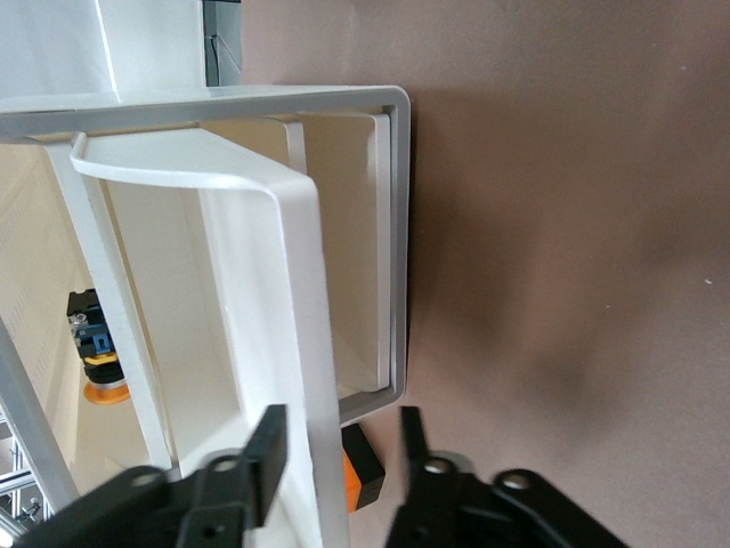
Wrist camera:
**At what distance from the camera does the surface at (551, 246) appear?**
approximately 24.4 cm

**Which object has the greater depth, the drawer lip @ (299, 343) or the surface at (449, 86)?**
the surface at (449, 86)

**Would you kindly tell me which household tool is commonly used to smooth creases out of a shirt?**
A clothes iron

**How far is the surface at (370, 212) from the drawer lip @ (299, 343)?**
approximately 24.7 cm

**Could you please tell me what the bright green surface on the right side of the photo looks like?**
The surface on the right is actually brown rather than bright green, and it looks mostly plain.

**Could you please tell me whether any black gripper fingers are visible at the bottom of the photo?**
Yes, two black gripper fingers are visible at the bottom.

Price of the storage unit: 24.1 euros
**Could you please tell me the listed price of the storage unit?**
The storage unit is listed at 24.1 euros.

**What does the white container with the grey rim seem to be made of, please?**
Smooth, hard plastic

**depth from camera for the surface at (363, 490)**
approximately 50.4 cm

